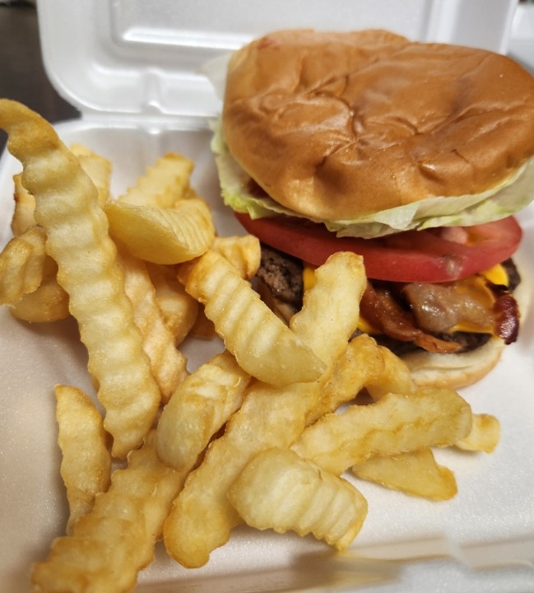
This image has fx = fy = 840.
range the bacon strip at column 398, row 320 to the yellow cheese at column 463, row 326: 20 mm.
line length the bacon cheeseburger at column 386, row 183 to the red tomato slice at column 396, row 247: 25 mm.
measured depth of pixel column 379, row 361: 217 mm.
